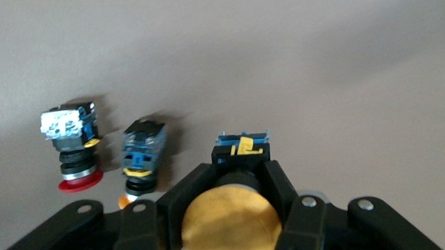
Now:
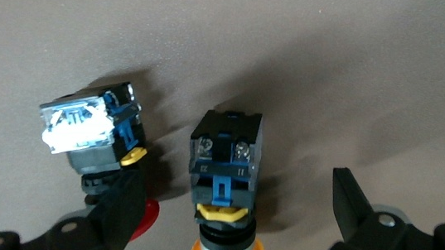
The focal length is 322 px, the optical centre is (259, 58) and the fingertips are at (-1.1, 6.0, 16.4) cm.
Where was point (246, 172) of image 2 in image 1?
[151, 152]
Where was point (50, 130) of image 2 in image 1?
[45, 127]
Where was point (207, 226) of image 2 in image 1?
[129, 181]
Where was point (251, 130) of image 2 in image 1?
[156, 131]
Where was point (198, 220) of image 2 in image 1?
[124, 176]
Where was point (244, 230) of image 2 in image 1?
[149, 183]
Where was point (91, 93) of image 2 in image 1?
[71, 107]
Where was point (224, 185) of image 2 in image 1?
[139, 158]
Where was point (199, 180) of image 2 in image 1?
[126, 155]
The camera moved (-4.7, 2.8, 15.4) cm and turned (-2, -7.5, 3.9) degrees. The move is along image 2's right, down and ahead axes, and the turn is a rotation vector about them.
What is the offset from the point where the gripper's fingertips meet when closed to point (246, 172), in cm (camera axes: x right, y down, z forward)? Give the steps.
In image 1: (151, 152)
Lens distortion: small
Corrected for the turn = (151, 152) rotated by (2, 7.5, -3.9) degrees = (203, 142)
Disparity in x = 203 - 246 = -43 px
Pixels from centre = 203 - 259 = -56 px
Depth = (focal length * move right - pixels from centre * move ahead) / disparity = (322 * (-4.7) - (-56) * 15.4) / (-43) = (-1513.4 - (-862.4)) / (-43) = -651 / (-43) = 15.1 cm
Right of the camera = (x - centre x) * depth / focal length = (246 - 259) * 15.1 / 322 = -0.6 cm
Down from the camera = (y - centre y) * depth / focal length = (172 - 58) * 15.1 / 322 = 5.3 cm
From the fingertips = (right, down, depth) - fingertips = (-0.6, 5.3, 15.1) - (-1.1, 6.0, 16.4) = (0.5, -0.7, -1.3) cm
Between the fingers? yes
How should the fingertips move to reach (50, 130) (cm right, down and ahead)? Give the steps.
In image 1: (45, 127)
Lens distortion: small
Corrected for the turn = (45, 127) rotated by (2, 7.5, -3.9) degrees = (107, 123)
Disparity in x = 107 - 50 = 57 px
Pixels from centre = 107 - 259 = -152 px
Depth = (focal length * move right - pixels from centre * move ahead) / disparity = (322 * (-4.7) - (-152) * 15.4) / 57 = (-1513.4 - (-2340.8)) / 57 = 827.4 / 57 = 14.5 cm
Right of the camera = (x - centre x) * depth / focal length = (50 - 259) * 14.5 / 322 = -9.4 cm
Down from the camera = (y - centre y) * depth / focal length = (130 - 58) * 14.5 / 322 = 3.2 cm
From the fingertips = (right, down, depth) - fingertips = (-9.4, 3.2, 14.5) - (-1.1, 6.0, 16.4) = (-8.3, -2.8, -1.9) cm
Between the fingers? no
